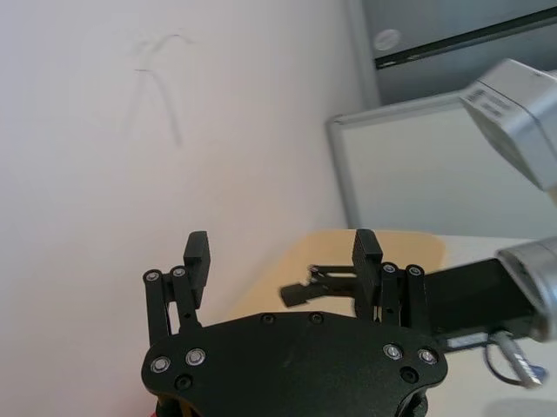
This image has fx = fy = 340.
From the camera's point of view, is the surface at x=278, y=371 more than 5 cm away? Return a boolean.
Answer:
True
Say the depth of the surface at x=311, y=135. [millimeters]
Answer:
743 mm
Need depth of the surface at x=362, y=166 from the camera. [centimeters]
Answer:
79.6 cm
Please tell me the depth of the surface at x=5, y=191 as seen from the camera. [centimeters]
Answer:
32.1 cm
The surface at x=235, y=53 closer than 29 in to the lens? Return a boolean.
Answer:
True
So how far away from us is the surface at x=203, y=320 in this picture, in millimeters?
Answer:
510 mm
